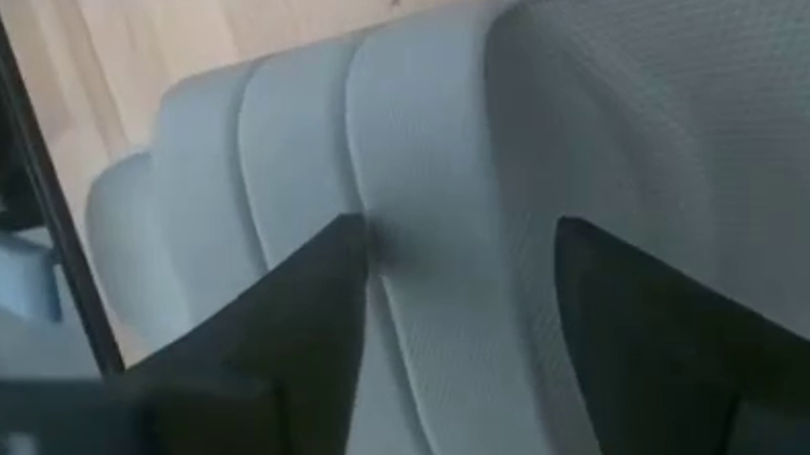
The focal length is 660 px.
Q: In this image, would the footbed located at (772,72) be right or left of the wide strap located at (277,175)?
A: right
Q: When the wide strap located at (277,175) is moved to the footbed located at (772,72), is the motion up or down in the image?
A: up
